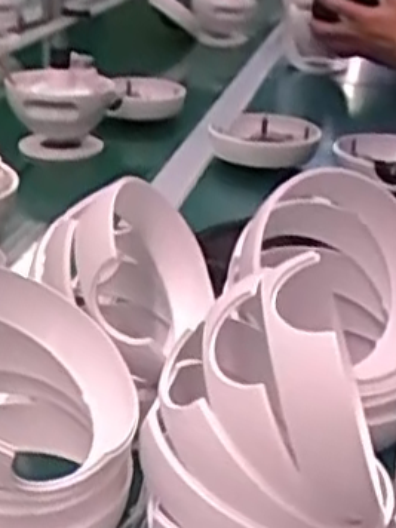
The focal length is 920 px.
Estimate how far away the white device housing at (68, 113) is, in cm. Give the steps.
Edges: (5, 95), (119, 95)
Physical span ≈ 12.6 cm
Span in pixels = 119 − 5 = 114 px
Distance = focal length × physical span / span in pixels = 920 × 12.6 / 114 = 101.7 cm
